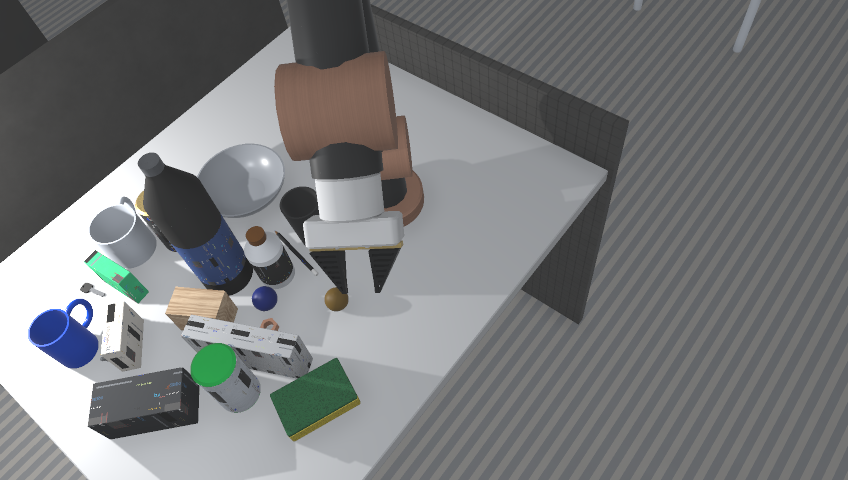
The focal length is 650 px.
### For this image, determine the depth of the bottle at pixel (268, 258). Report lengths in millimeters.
About 1049 mm

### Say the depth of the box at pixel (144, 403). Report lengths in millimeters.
About 961 mm

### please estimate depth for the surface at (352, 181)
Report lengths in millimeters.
About 674 mm

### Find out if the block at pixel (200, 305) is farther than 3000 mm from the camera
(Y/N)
N

